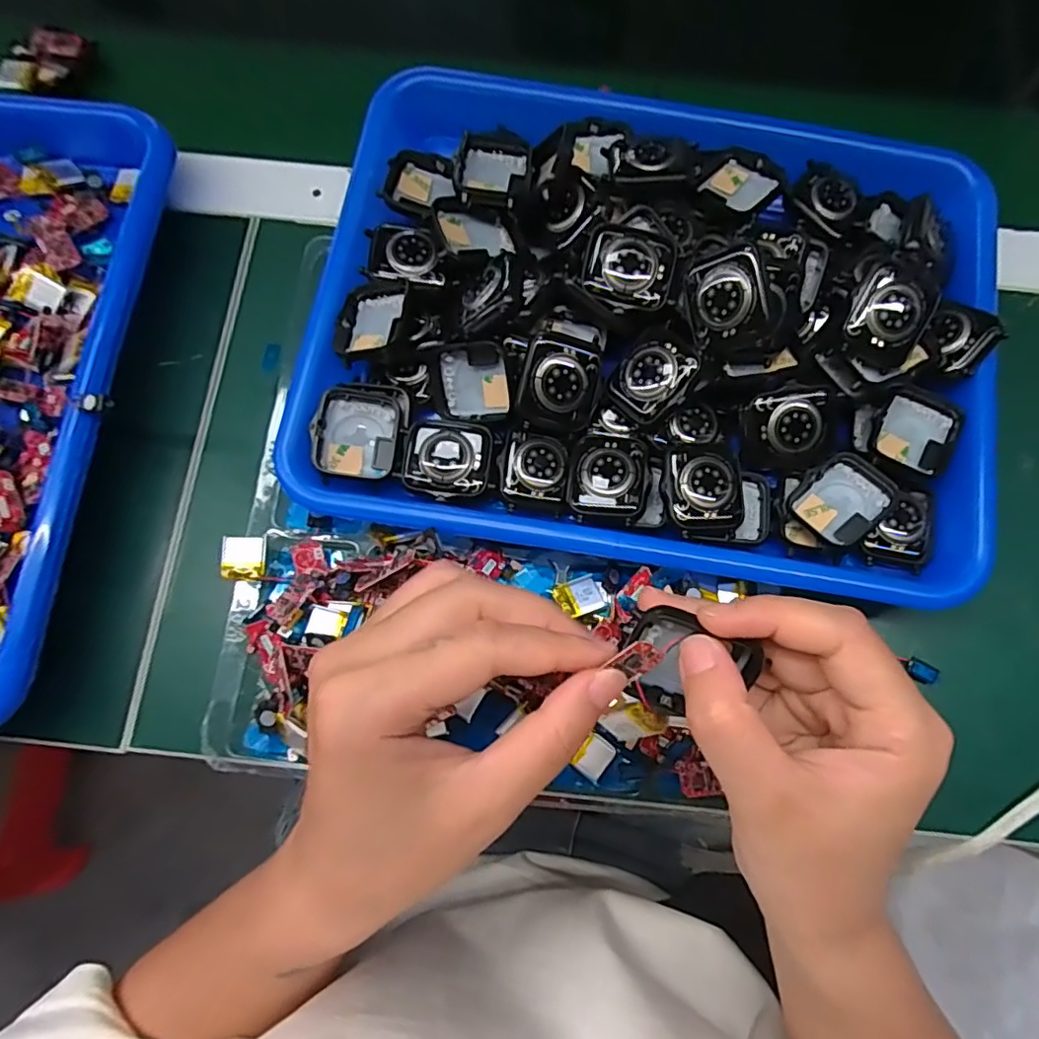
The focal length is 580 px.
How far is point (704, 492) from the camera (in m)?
0.261
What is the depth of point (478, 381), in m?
0.277
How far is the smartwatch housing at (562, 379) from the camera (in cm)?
26.8
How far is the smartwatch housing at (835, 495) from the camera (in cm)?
27.1
